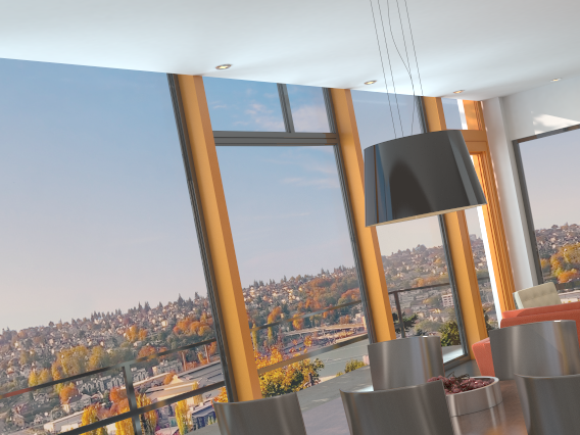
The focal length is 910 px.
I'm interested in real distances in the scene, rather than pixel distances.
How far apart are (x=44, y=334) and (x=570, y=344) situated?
3.44 m

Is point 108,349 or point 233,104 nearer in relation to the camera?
point 108,349

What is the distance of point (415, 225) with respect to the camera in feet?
33.6

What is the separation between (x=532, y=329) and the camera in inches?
183

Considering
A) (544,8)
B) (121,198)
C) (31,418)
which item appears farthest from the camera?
(544,8)

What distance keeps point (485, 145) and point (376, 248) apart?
10.7 feet

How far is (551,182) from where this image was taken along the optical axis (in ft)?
37.7

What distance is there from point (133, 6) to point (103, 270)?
2.02m

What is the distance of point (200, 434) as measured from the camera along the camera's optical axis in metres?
7.01

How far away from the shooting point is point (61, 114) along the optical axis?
6540 mm

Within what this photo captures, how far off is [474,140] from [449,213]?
1.22m

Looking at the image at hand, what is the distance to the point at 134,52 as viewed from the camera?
21.1 feet

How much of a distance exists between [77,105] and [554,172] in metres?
6.87

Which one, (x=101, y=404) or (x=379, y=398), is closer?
(x=379, y=398)

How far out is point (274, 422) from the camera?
12.3 ft

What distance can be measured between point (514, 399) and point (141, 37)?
350cm

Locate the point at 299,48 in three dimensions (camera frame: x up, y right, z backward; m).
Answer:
(1.31, 0.08, -7.15)

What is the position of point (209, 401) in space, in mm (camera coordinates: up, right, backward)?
(-1464, -636, -7156)

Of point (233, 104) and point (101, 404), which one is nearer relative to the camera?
point (101, 404)

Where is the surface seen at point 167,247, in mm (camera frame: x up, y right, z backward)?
(-238, -949, -7113)

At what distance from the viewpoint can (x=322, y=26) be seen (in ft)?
21.7

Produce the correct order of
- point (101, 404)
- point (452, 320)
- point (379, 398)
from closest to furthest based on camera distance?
1. point (379, 398)
2. point (101, 404)
3. point (452, 320)

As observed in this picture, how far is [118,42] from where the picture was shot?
240 inches
